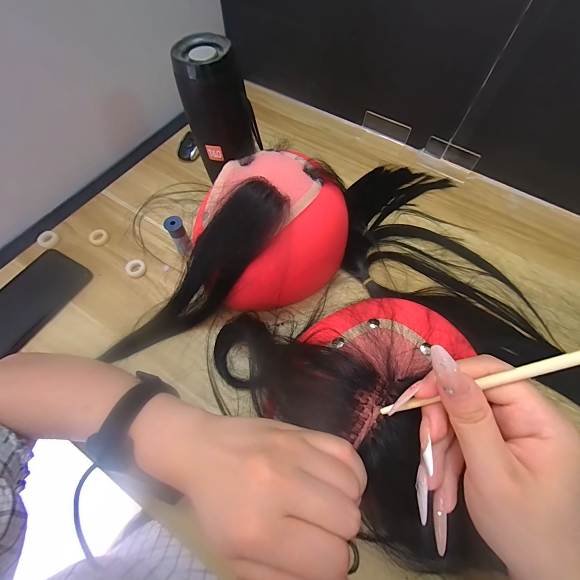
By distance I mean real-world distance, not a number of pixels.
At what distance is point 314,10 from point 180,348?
562 mm

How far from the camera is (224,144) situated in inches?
12.79

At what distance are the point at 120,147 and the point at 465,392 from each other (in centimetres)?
53.8

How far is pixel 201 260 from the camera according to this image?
0.920ft

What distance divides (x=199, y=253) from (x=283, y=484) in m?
0.210

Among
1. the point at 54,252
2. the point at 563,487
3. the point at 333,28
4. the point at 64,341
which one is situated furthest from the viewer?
the point at 333,28

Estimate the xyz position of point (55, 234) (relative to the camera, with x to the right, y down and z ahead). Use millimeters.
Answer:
(-324, -76, 393)

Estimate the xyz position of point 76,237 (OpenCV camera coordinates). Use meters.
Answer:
(-0.292, -0.072, 0.390)

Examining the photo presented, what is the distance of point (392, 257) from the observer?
38.2 centimetres

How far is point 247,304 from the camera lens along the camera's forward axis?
0.297 meters

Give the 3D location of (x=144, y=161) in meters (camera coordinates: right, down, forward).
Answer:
(-0.238, -0.210, 0.463)

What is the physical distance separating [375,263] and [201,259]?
0.222 metres

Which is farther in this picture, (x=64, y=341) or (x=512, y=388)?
(x=64, y=341)

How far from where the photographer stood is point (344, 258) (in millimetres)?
374

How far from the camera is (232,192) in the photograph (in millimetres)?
262

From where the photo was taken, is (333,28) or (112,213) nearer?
(112,213)

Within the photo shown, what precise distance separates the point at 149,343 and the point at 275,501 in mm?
240

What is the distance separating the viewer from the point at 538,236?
410 mm

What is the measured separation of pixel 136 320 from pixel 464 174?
52.6 cm

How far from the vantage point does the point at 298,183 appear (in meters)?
0.277

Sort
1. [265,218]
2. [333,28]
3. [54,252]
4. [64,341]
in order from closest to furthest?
1. [265,218]
2. [64,341]
3. [54,252]
4. [333,28]

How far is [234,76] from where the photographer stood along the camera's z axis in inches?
11.28

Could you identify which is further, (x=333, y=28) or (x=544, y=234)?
(x=333, y=28)
